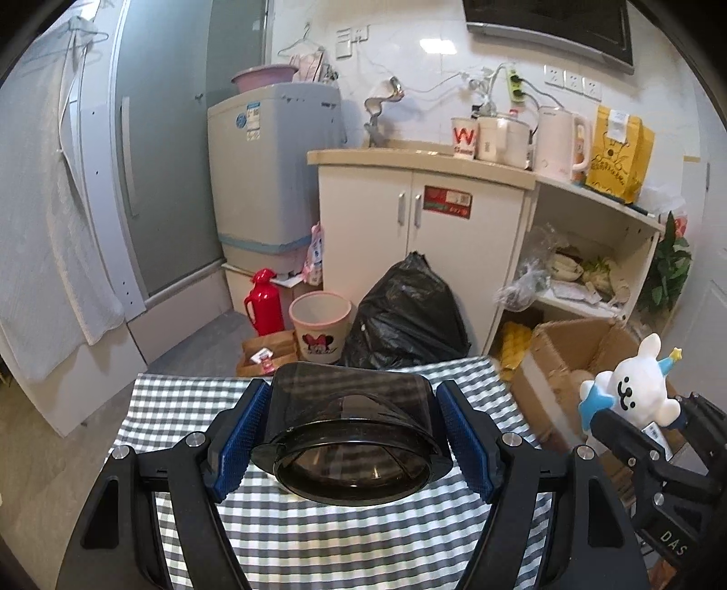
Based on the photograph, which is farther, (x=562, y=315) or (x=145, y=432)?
(x=562, y=315)

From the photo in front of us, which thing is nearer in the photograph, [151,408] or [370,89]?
[151,408]

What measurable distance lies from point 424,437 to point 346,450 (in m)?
0.04

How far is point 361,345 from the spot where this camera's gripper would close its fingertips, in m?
0.78

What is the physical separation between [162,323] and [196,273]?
0.30 metres

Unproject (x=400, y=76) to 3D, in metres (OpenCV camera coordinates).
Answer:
(0.212, -1.037, 0.896)

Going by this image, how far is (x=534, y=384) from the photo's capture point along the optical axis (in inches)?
12.36

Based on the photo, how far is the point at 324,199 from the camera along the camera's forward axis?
950 mm

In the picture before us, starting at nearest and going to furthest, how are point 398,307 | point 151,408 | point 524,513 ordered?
point 524,513 < point 151,408 < point 398,307

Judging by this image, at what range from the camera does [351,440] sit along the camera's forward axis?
0.255ft

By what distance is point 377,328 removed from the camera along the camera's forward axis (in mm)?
869

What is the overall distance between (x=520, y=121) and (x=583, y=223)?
0.57 meters

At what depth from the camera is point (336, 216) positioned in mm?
961

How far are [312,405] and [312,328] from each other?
915 mm

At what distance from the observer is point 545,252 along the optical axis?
0.77m

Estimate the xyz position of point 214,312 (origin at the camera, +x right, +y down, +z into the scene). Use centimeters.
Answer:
(-73.8, 0.6, 137.0)

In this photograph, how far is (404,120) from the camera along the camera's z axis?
3.321ft

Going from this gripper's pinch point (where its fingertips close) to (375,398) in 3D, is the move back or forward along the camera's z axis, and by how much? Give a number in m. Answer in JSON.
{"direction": "back", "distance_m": 0.036}

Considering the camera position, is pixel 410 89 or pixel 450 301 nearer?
pixel 450 301

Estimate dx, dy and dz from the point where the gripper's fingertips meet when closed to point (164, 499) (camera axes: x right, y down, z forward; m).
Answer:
(-0.217, 0.182, 0.082)

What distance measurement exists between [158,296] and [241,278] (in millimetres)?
417

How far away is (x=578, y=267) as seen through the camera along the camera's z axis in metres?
0.79

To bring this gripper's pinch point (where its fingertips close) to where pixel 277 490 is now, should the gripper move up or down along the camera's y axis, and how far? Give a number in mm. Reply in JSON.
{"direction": "down", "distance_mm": 158}

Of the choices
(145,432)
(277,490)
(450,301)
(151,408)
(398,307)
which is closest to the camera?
(277,490)

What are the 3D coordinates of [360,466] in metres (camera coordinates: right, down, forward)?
(0.003, 0.069, 0.111)

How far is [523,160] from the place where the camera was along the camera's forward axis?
0.62 m

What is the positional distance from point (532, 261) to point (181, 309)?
1.48 m
